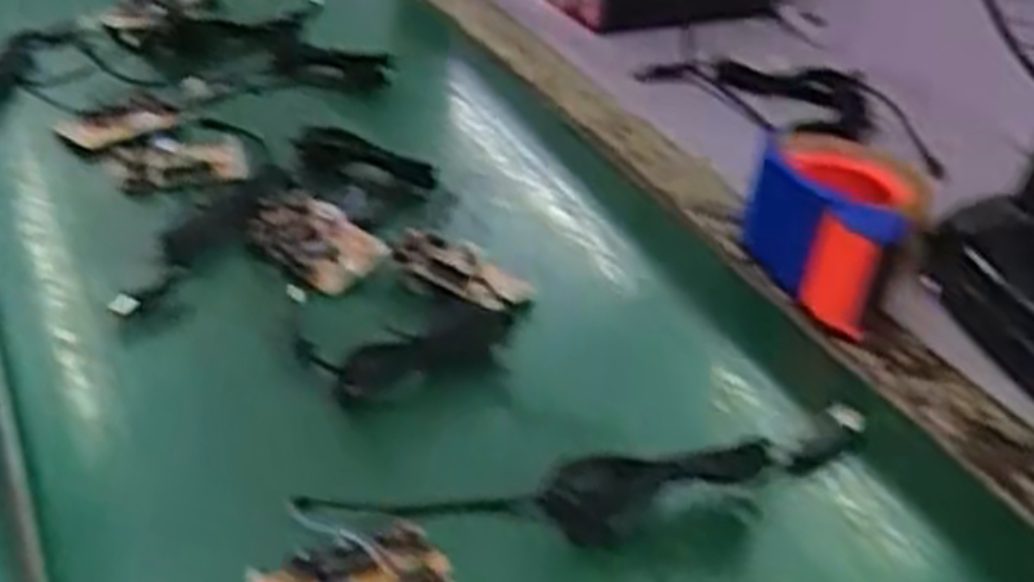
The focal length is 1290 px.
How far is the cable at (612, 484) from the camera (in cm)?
57.2
